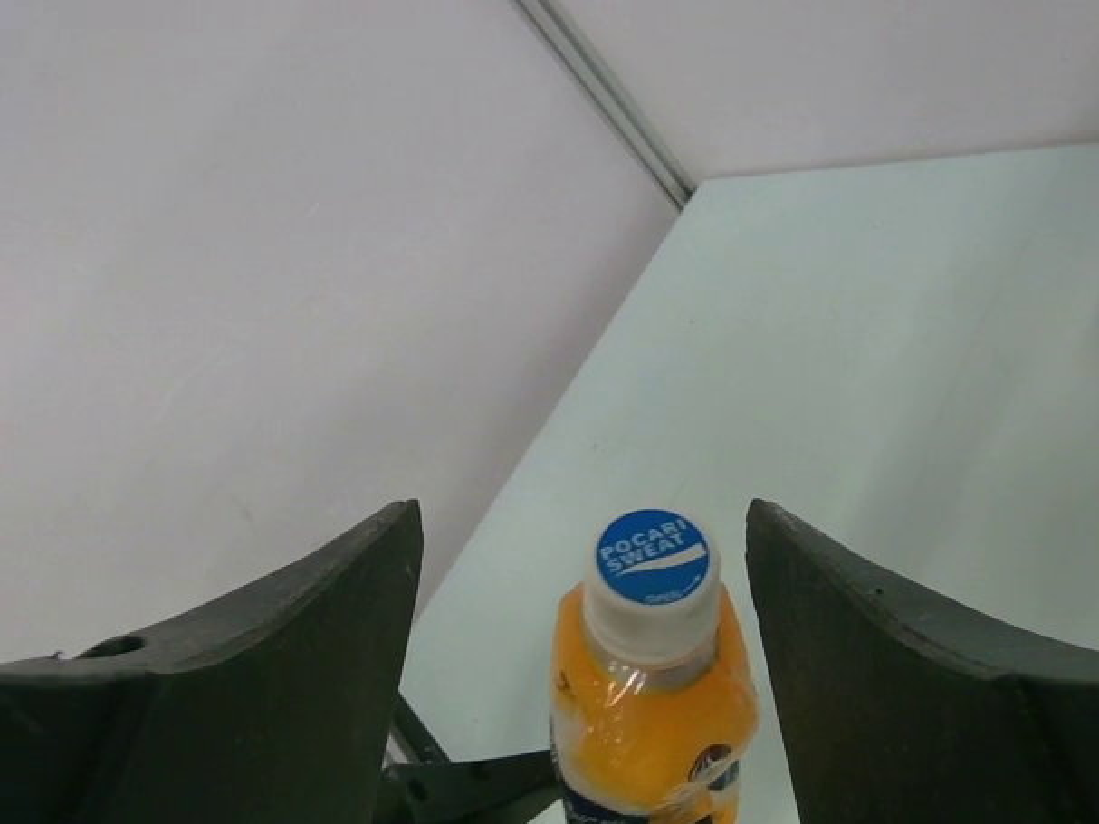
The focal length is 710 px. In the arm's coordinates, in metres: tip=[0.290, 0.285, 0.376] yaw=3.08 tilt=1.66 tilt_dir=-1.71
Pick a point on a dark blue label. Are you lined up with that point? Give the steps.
Dark blue label: at (649, 553)
Where the gripper would land, going straight down: (643, 566)
Gap right in the image ≈ 0.001 m
Gap up in the image ≈ 0.004 m
Image right, in the arm's axes = (cos(yaw), sin(yaw)) = (cos(3.08), sin(3.08)) = (-0.998, 0.062)
Image up, in the arm's axes = (-sin(yaw), cos(yaw)) = (-0.062, -0.998)
Move = gap right × image right + gap up × image up = 0.001 × (-0.998, 0.062) + 0.004 × (-0.062, -0.998) = (-0.001, -0.004) m
New position = tip + move = (0.290, 0.285) + (-0.001, -0.004) = (0.289, 0.281) m
Length of the move = √((-0.001)² + (-0.004)²) = 0.004 m
Lined up (within 0.02 m)? 0.004 < 0.02, so yes
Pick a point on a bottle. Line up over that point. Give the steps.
Bottle: at (654, 698)
Where the gripper would land, going straight down: (643, 566)
Gap right in the image ≈ -0.017 m
Gap up in the image ≈ -0.017 m
Image right, in the arm's axes = (cos(yaw), sin(yaw)) = (cos(3.08), sin(3.08)) = (-0.998, 0.062)
Image up, in the arm's axes = (-sin(yaw), cos(yaw)) = (-0.062, -0.998)
Move = gap right × image right + gap up × image up = -0.017 × (-0.998, 0.062) + (-0.017) × (-0.062, -0.998) = (0.018, 0.016) m
New position = tip + move = (0.290, 0.285) + (0.018, 0.016) = (0.308, 0.301) m
Length of the move = √(0.018² + 0.016²) = 0.024 m
Lined up to begin with (within 0.02 m)? 0.024 ≥ 0.02, so no
